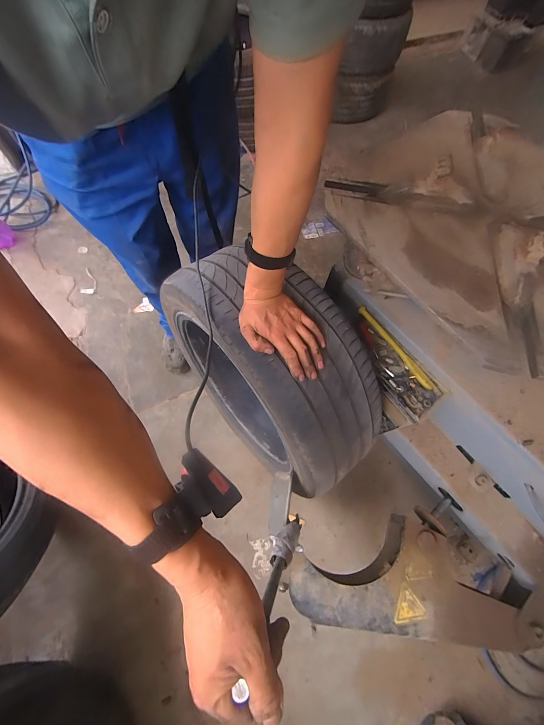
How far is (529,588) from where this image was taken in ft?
2.002

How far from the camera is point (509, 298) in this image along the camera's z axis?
44.3cm

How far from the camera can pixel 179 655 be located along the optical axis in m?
0.765

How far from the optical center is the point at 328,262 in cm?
146.2

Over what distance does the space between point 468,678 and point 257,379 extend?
1084 millimetres

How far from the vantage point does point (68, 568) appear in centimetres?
79.1

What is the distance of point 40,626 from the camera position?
749 mm

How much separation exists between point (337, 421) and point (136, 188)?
1.930 feet

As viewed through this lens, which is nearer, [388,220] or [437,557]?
[388,220]

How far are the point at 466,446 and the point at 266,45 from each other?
0.774m

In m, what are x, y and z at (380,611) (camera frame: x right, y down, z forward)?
(0.214, 0.493, 0.555)

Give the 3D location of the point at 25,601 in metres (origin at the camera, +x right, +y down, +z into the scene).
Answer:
(-0.670, 0.652, 0.764)

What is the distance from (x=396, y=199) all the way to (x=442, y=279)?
178mm

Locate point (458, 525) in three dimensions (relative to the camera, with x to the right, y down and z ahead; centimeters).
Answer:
(61.8, 53.8, 92.8)

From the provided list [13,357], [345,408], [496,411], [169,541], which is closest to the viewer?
[13,357]

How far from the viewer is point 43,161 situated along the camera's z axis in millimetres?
477

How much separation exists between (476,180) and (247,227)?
0.925 m

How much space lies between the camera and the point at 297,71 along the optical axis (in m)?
0.235

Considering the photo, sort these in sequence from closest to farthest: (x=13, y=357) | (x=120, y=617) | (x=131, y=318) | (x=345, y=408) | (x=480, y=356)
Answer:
(x=13, y=357), (x=480, y=356), (x=345, y=408), (x=120, y=617), (x=131, y=318)

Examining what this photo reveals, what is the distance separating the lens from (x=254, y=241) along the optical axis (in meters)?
0.387

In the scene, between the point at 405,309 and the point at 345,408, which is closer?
the point at 345,408

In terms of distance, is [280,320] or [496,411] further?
[496,411]

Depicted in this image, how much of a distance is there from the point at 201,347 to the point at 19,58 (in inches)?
27.77
